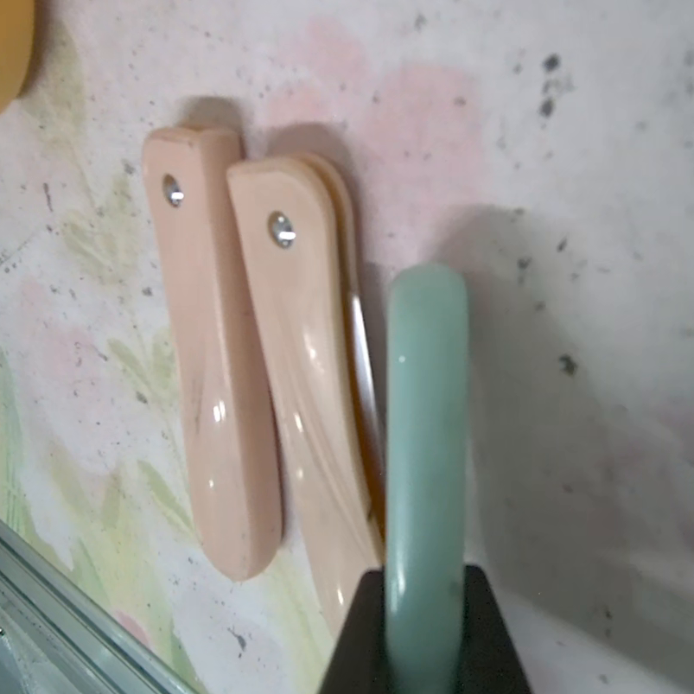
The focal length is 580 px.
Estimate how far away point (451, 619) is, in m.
0.076
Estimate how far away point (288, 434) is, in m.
0.108
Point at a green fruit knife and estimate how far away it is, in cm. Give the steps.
Location: (425, 409)
Edges: (386, 530), (465, 531)
Size in pixels = √((465 - 386)² + (531 - 530)²) = 79 px
Real size ≈ 1.1 cm
Depth = focal length × real size / size in pixels = 580 × 1.1 / 79 = 8.1 cm
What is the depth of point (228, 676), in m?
0.185
